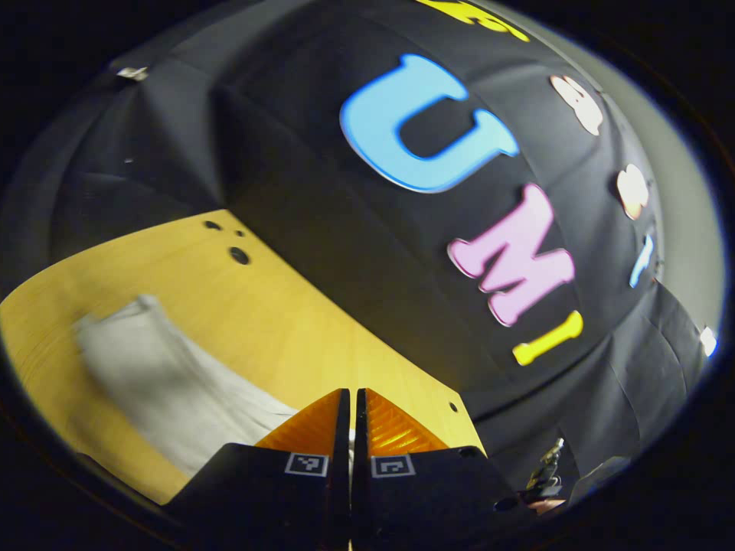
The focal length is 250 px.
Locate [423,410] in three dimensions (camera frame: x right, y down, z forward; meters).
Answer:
(0.163, 0.430, 0.581)

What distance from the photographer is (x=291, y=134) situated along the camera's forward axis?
16.39 inches

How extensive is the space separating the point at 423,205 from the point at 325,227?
224 millimetres

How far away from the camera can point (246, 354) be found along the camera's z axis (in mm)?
310

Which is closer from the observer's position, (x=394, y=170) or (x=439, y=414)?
(x=394, y=170)

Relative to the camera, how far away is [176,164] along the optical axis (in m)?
0.385

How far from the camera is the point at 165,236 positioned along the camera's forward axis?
32.9cm

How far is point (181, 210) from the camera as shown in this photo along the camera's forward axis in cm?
46.3

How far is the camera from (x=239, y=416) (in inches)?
8.17

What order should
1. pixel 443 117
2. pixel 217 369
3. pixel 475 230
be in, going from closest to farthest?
pixel 217 369 → pixel 443 117 → pixel 475 230

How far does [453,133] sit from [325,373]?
557 mm

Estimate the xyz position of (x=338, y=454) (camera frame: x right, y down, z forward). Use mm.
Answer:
(-9, 69, 62)

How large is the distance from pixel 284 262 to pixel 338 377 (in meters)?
0.367

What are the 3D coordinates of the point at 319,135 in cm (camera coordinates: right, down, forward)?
(-9.3, -32.3, 41.3)

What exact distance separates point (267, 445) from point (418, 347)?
70.7 centimetres

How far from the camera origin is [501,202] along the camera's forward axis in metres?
0.418

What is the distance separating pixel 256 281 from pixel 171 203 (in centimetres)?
32.5

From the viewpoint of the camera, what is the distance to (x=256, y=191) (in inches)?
20.04

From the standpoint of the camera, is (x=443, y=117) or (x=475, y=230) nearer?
(x=443, y=117)

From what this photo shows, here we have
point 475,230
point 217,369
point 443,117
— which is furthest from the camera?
point 475,230

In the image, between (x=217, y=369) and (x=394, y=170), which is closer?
(x=217, y=369)

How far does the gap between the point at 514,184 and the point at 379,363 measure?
581 millimetres

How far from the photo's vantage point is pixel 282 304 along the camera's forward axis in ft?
1.592
